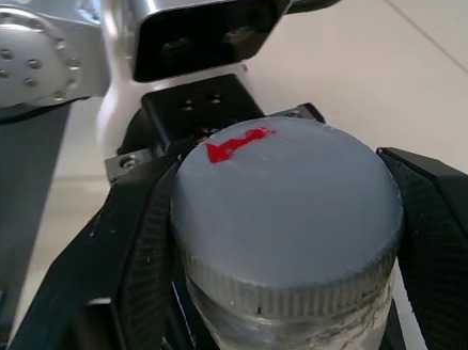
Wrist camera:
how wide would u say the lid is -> 4.6 cm
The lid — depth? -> 8.1 cm
